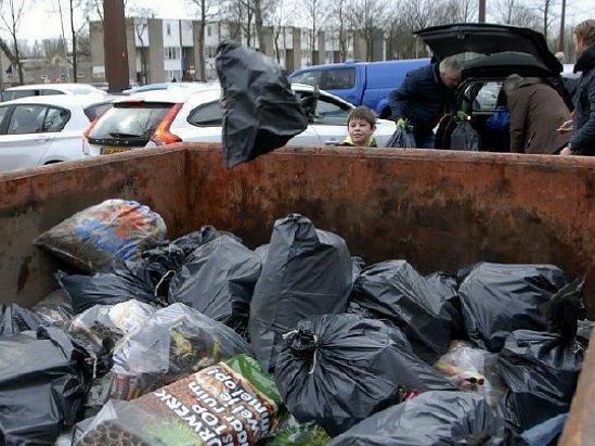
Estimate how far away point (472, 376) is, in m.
2.86
